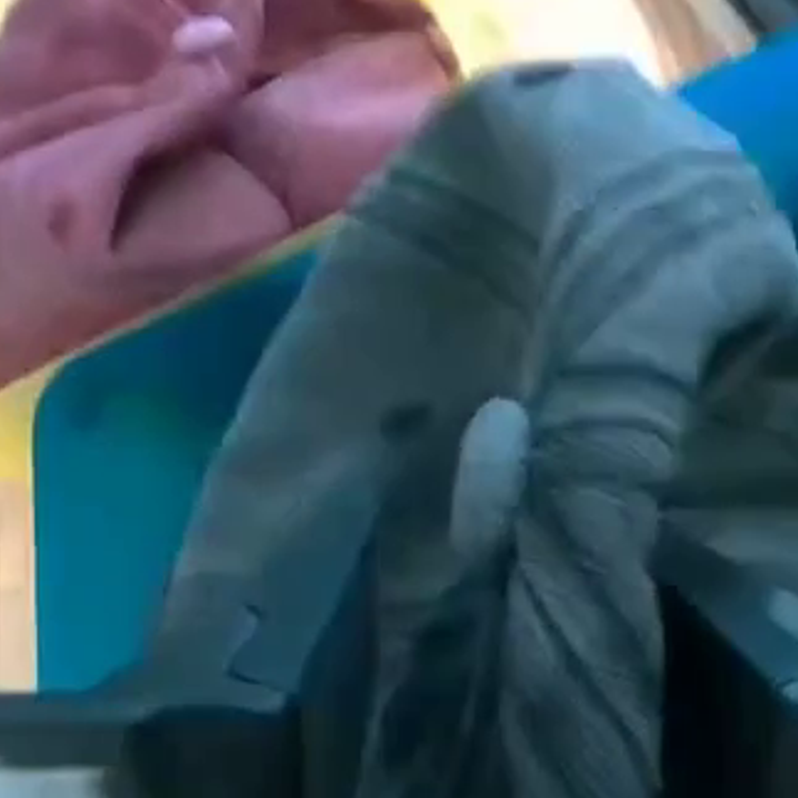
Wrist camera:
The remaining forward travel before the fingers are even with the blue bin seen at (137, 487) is 5 inches.
